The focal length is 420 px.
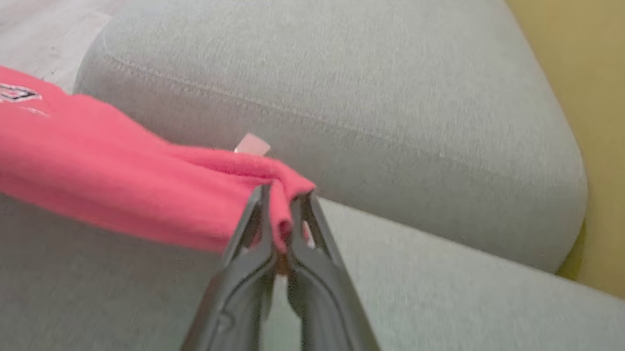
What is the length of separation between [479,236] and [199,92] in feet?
1.000

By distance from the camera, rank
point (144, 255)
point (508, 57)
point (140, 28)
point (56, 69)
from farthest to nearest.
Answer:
point (56, 69)
point (508, 57)
point (140, 28)
point (144, 255)

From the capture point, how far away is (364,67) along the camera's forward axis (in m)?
0.427

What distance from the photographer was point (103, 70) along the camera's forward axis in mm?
384

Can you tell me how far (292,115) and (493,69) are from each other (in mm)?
264

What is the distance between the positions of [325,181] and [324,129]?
0.050 meters

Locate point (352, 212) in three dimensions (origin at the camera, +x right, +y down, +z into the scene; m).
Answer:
(0.027, 0.025, 0.291)

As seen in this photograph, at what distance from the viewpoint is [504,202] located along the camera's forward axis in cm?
41.1

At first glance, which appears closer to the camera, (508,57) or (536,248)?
(536,248)

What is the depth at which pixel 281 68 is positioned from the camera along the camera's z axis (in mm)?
403

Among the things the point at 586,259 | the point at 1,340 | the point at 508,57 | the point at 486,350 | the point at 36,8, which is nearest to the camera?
the point at 1,340

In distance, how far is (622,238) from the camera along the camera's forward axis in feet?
1.384

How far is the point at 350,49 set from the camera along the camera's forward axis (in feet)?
1.442

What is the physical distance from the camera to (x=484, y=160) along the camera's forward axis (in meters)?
0.404

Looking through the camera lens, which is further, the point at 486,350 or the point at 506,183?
the point at 506,183

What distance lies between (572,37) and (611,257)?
0.369 m

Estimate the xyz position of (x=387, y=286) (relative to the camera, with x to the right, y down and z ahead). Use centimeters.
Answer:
(4.0, 6.1, 23.2)

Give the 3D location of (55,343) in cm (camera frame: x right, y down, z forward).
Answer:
(-10.2, 6.7, 15.7)

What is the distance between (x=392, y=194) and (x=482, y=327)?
0.186m

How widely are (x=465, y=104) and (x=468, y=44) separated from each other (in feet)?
0.437

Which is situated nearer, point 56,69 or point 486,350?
point 486,350

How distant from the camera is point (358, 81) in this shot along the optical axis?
1.357ft

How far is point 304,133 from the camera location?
0.390 meters
